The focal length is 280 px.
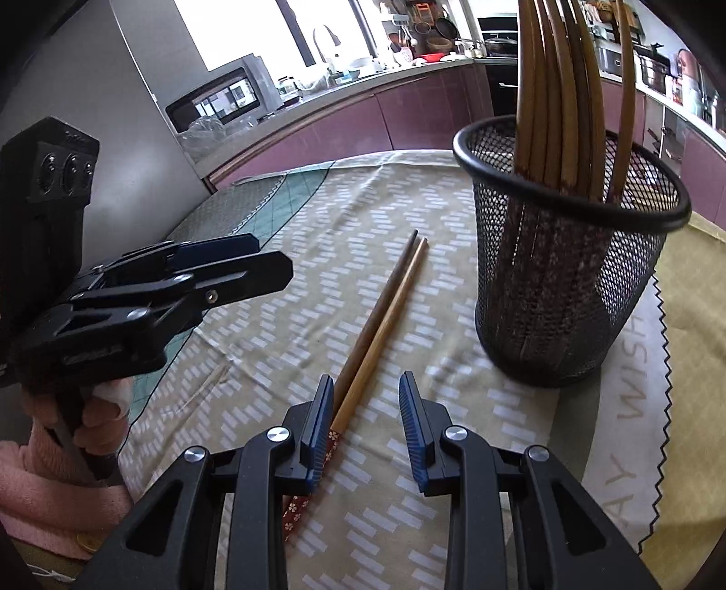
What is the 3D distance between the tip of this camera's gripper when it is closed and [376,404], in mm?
11

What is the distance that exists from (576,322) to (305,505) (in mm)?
139

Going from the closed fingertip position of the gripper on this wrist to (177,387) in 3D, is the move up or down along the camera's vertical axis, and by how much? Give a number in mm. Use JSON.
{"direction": "down", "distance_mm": 23}

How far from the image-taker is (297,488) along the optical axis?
0.216 ft

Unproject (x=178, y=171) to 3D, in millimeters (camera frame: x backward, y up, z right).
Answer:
(-406, 282, -370)

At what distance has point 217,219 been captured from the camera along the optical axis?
381mm

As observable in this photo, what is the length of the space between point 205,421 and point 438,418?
15.4 centimetres

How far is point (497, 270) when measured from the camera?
0.09 m

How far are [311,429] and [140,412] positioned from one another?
21.8 centimetres

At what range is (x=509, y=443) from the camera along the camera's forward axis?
3.97 inches

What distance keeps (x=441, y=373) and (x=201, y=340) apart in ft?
0.64

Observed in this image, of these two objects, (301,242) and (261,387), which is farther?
(301,242)

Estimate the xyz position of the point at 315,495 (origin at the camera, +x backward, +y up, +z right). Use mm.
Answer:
(-112, -87, -24)

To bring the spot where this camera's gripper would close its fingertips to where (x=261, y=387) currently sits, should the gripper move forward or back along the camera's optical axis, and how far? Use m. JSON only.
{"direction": "forward", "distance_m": 0.033}

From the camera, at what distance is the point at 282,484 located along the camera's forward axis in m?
0.07

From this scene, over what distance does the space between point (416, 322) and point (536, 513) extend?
12.1 centimetres

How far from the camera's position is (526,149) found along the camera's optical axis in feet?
0.29

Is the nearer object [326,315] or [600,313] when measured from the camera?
[600,313]

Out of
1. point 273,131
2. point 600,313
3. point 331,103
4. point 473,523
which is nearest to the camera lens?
point 473,523

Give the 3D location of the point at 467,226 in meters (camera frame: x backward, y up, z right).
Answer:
(-0.194, 0.067, 0.077)

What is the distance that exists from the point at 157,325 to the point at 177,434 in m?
0.14

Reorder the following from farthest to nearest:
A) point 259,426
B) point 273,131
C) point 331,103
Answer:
point 331,103
point 273,131
point 259,426

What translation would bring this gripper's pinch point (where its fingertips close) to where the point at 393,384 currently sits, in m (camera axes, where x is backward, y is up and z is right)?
(-0.009, 0.001, 0.013)

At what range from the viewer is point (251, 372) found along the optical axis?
0.564ft

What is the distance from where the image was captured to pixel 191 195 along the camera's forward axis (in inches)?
17.64

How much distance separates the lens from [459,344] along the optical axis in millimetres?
140

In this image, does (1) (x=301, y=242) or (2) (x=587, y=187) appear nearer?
(2) (x=587, y=187)
